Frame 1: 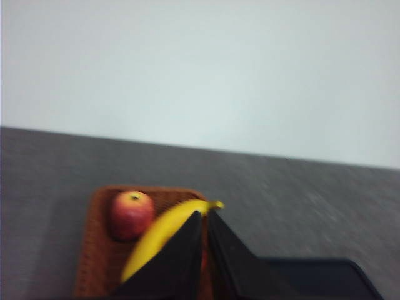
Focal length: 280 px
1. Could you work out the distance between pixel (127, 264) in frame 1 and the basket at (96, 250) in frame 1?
4.7 cm
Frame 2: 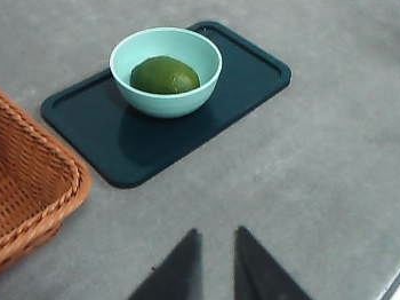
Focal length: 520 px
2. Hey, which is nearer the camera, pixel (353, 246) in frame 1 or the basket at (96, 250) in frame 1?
The basket at (96, 250) in frame 1
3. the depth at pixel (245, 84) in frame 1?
76.1 cm
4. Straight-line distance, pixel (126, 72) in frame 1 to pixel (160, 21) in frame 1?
14.1 cm
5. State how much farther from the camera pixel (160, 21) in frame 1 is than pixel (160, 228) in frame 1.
20.1 cm
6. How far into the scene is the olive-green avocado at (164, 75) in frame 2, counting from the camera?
55.8 cm
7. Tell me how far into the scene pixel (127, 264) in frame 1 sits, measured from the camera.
39.5 cm
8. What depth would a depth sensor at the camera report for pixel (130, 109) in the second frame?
58.7 cm
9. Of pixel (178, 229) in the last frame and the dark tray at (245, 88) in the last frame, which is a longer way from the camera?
The dark tray at (245, 88) in the last frame
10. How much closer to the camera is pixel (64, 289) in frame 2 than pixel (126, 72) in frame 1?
23.0 cm
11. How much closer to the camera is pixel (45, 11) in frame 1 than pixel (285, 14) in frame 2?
15.4 cm
